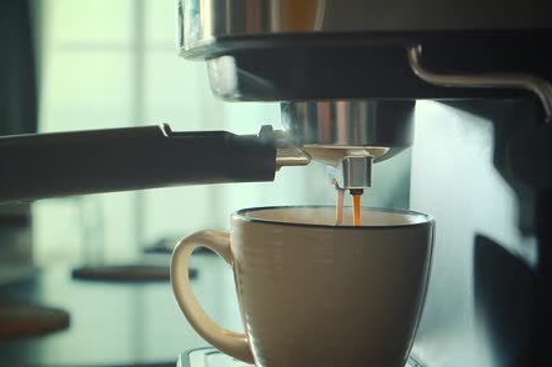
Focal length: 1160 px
Find the depth of the point at (x=287, y=157).
Answer: The depth of the point at (x=287, y=157) is 46.7 centimeters.
Are the camera and the cup rim more than 20 centimeters apart?
Answer: Yes.
How far away from the viewer does the black portafilter handle at (x=69, y=166) sit?
Answer: The range from the camera to the black portafilter handle at (x=69, y=166) is 44.4 centimeters.
depth from camera for the point at (x=106, y=160)
Answer: In this image, the depth of the point at (x=106, y=160) is roughly 44.8 centimeters.
What is the distance between the camera and the point at (x=330, y=257)?
Answer: The photo places the point at (x=330, y=257) at a depth of 45.7 centimeters.
What's the distance from my viewpoint to the point at (x=339, y=116)?
Answer: The camera is separated from the point at (x=339, y=116) by 44.8 centimeters.
